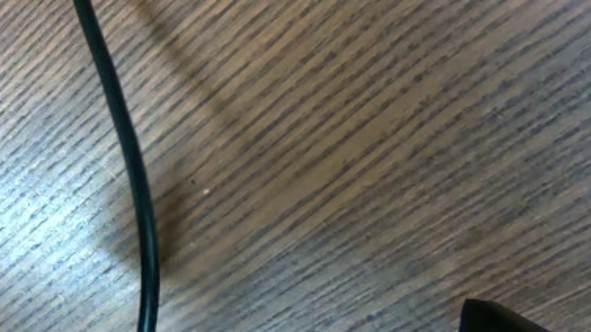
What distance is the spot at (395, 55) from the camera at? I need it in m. 0.101 m.
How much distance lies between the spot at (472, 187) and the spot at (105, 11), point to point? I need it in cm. 8.4 cm.
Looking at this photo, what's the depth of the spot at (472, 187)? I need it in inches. 4.1 in.
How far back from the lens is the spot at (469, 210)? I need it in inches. 4.2 in.
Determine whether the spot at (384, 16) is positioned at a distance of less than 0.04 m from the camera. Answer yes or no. No.
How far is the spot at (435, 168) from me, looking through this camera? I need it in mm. 105 mm.
